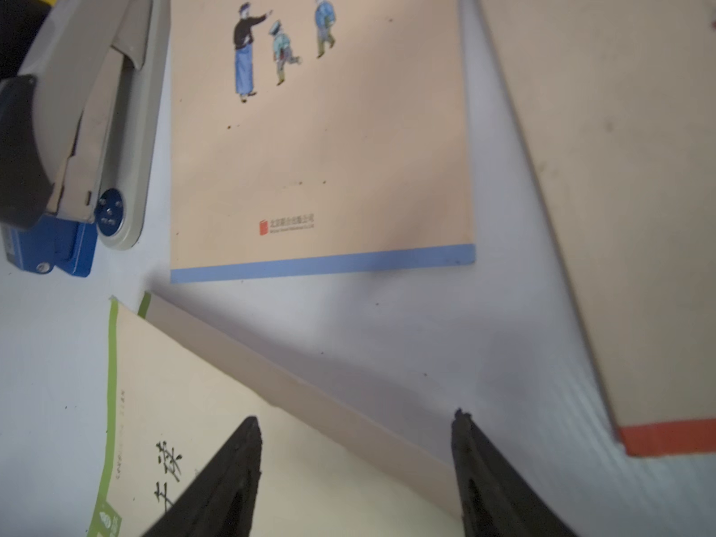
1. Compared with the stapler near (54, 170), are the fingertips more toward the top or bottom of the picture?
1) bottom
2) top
1
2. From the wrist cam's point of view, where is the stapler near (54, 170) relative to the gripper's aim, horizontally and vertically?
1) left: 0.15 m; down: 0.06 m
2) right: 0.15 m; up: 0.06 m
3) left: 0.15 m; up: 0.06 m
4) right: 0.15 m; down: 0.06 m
3
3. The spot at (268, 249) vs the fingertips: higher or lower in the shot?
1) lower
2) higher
2
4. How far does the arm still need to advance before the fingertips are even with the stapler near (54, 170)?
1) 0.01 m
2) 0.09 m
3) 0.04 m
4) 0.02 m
2
